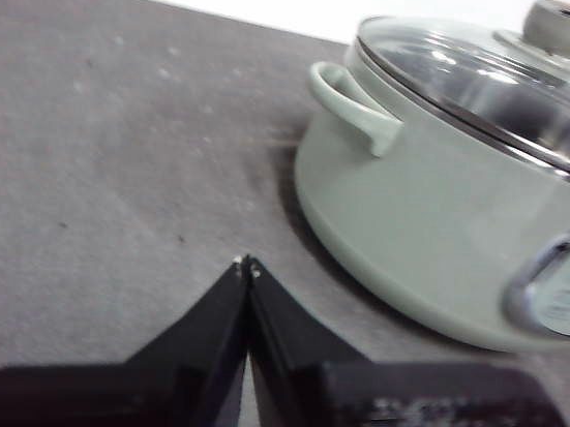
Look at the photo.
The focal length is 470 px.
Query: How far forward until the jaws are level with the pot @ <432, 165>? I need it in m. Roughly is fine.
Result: approx. 0.12m
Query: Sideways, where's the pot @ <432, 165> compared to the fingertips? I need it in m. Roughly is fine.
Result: right by 0.10m
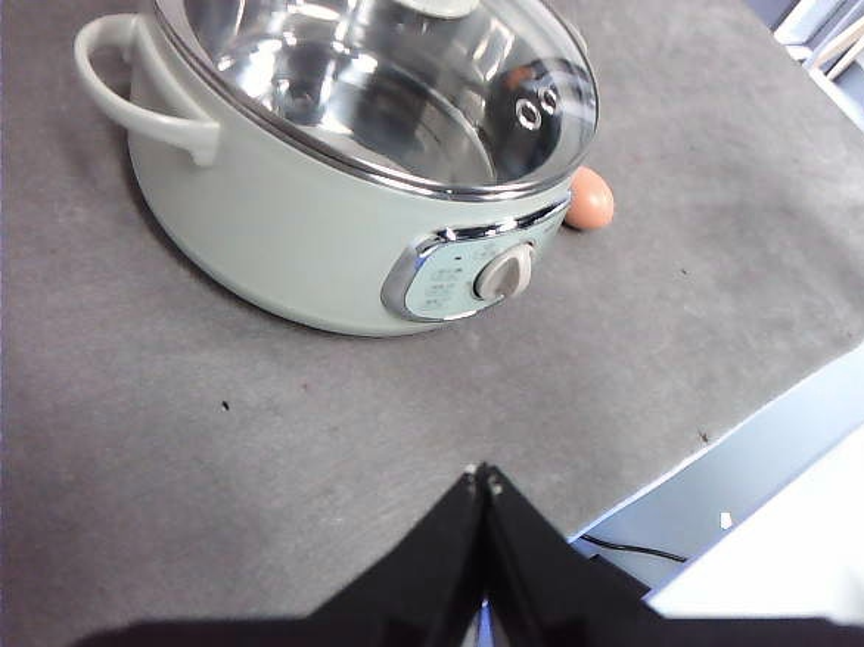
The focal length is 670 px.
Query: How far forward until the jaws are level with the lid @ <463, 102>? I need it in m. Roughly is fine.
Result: approx. 0.37m
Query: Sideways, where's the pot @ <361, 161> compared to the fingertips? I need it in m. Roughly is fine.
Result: left by 0.05m
